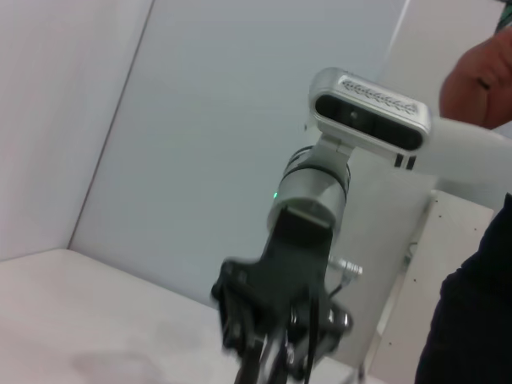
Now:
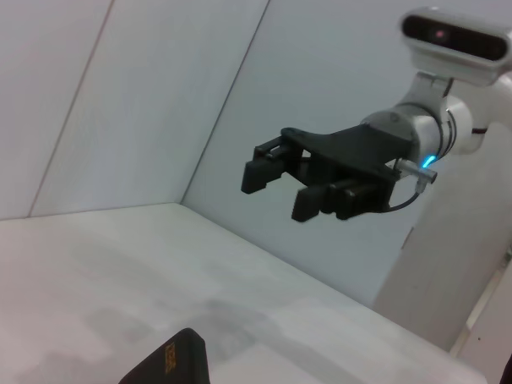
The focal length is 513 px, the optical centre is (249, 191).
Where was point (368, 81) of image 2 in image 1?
[255, 105]
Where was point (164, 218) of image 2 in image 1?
[47, 268]
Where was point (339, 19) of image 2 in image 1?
[219, 44]
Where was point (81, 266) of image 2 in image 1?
out of view
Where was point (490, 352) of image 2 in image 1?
[401, 354]
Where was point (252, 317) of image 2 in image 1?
[149, 369]
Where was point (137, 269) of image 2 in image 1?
[9, 334]
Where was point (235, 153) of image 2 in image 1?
[124, 188]
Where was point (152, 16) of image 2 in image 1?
[6, 48]
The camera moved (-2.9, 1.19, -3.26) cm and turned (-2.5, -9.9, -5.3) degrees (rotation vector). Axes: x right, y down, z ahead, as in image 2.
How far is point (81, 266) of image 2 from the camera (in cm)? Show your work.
In image 1: out of view, so can't triangulate
Estimated depth ≈ 53.4 cm
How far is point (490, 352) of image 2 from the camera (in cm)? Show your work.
In image 1: (401, 354)
Lens distortion: small
Without the rotation = (401, 354) rotated by (2.5, 9.9, 5.3) degrees = (485, 358)
Disparity in y = 358 - 352 = 6 px, too small to triangulate
Estimated depth ≈ 175.6 cm
